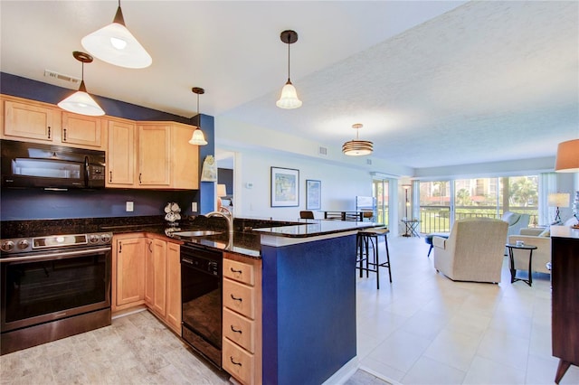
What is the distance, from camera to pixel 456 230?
4023 mm

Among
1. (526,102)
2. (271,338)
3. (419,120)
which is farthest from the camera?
(419,120)

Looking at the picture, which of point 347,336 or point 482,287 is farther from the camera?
point 482,287

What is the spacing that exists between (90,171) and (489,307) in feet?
15.3

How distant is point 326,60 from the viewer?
2121 millimetres

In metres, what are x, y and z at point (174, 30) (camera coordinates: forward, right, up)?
(1.78, -0.77, 1.09)

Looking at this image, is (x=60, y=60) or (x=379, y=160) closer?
(x=60, y=60)

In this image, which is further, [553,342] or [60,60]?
[60,60]

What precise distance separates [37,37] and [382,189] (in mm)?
8582

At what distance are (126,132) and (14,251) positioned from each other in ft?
4.96

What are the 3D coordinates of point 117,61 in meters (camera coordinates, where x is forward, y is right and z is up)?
(1.34, -0.87, 0.66)

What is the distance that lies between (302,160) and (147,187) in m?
3.53

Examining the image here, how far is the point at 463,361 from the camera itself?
2029 millimetres

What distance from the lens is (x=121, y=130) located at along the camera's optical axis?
118 inches

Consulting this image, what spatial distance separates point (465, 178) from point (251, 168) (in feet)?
24.1

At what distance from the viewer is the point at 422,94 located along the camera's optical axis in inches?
123

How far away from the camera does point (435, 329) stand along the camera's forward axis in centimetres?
254

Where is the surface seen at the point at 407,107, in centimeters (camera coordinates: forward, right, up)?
(351, 156, 113)

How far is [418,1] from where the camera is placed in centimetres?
148

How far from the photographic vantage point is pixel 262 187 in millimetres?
5180

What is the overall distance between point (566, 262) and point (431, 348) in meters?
1.15

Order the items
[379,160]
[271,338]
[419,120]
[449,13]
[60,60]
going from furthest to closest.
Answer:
[379,160] > [419,120] > [60,60] > [449,13] > [271,338]

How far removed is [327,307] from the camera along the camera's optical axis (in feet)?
5.80
